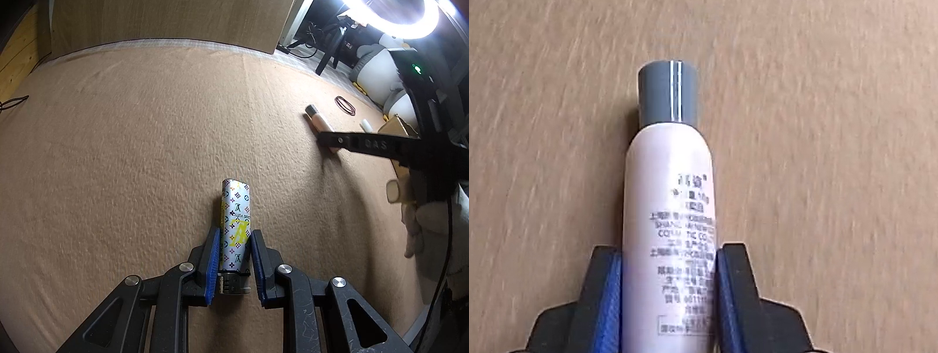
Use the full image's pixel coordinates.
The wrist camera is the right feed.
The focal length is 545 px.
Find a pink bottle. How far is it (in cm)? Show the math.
Pixel: (671, 217)
Opposite edges: (623, 213), (715, 213)
Span in the image = 715 − 623 = 92 px
Physical span ≈ 2.0 cm
Depth = focal length × physical span / span in the image = 545 × 2.0 / 92 = 11.8 cm
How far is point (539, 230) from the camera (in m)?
0.14
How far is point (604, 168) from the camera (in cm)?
14.1
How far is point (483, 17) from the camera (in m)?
0.17
